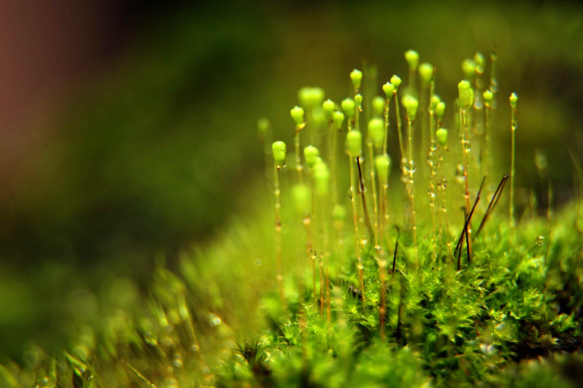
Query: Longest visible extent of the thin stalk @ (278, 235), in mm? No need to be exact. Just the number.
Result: 11
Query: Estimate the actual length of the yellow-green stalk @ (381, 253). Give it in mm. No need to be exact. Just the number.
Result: 12
